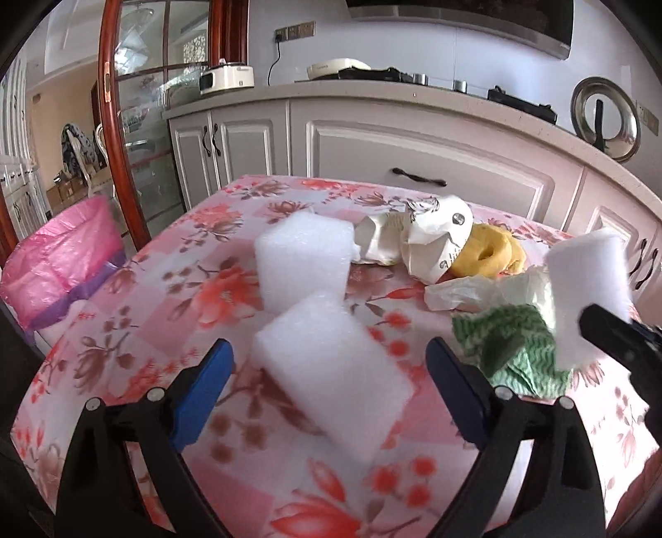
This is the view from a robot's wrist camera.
- Give me the difference in range between the spot at (113, 272) and the spot at (141, 326), the first being farther.
- by 5.9cm
- In this picture, how far from the camera is the spot at (422, 156)?
- I'd say 49.3cm.
- The spot at (363, 93) is less than 30cm from camera, true? Yes or no?
- No.
- Measure the spot at (113, 272) to the spot at (422, 156), straight line.
- Straight line: 60.1cm.
- Looking at this photo, what's the depth of the spot at (480, 380)?
- Estimated at 7.4cm.
- Estimate the camera's range to the spot at (338, 207).
- About 35.8cm from the camera.
- Camera distance of the spot at (243, 289)?
- The spot at (243, 289) sits about 22.5cm away.
